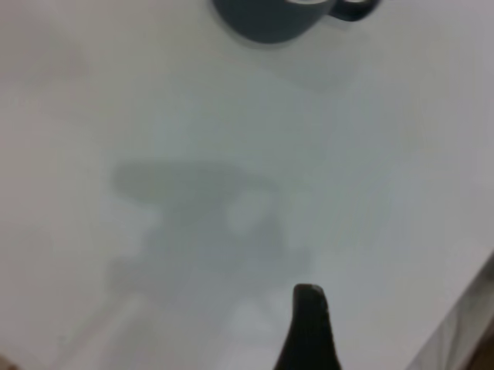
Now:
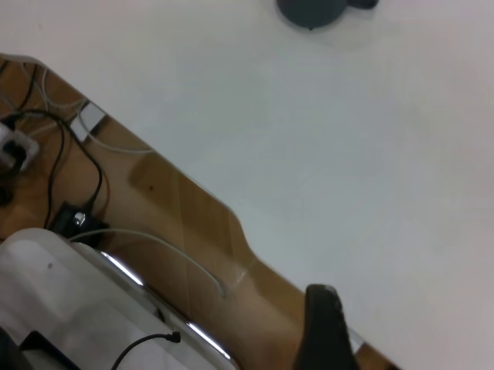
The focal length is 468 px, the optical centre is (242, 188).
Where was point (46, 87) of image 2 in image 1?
out of view
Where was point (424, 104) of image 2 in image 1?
[173, 30]
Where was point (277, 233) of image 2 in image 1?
out of view
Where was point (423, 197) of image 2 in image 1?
[151, 175]
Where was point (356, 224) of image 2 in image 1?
[40, 211]
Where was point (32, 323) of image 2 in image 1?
out of view
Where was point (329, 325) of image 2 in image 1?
on the gripper
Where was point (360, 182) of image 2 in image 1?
[54, 143]
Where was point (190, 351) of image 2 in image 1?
out of view
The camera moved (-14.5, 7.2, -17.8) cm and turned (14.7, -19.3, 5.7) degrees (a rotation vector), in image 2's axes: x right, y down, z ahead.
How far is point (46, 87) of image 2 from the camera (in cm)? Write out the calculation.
Same point in image 1: out of view, so can't triangulate
Depth ≈ 136.4 cm
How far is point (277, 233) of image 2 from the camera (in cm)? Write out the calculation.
Same point in image 1: out of view, so can't triangulate
Depth ≈ 52.4 cm
